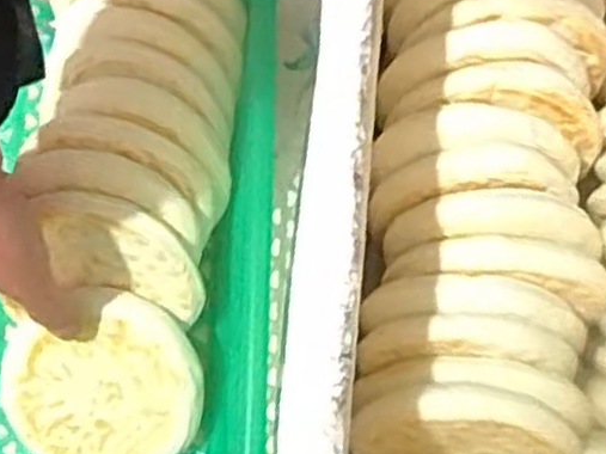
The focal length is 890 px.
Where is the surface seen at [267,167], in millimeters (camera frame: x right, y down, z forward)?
(-20, -34, 507)

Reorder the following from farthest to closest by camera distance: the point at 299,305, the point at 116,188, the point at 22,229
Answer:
the point at 116,188 → the point at 22,229 → the point at 299,305

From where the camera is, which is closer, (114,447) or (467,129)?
(467,129)

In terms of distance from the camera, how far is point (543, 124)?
1.525 feet

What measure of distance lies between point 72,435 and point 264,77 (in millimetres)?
244

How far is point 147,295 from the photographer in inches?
20.73

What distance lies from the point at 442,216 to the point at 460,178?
0.02 meters

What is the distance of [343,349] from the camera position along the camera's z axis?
0.33 m

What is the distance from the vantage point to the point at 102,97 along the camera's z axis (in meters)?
0.52

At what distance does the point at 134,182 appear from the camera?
20.08 inches

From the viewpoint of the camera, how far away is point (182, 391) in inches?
20.35

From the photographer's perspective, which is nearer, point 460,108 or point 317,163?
point 317,163

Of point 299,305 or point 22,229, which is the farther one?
point 22,229

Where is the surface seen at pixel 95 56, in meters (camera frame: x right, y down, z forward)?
(-0.122, -0.099, 0.522)

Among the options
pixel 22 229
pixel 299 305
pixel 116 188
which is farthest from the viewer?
pixel 116 188

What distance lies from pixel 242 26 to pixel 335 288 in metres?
0.25

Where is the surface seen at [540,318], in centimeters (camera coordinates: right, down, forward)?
(11.7, 4.5, 43.4)

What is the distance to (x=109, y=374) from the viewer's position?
518 millimetres

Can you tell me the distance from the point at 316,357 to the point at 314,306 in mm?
20

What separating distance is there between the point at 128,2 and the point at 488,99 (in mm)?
215

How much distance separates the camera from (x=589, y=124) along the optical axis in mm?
485

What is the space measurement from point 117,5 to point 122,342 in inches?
7.71

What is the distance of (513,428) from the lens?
0.41m
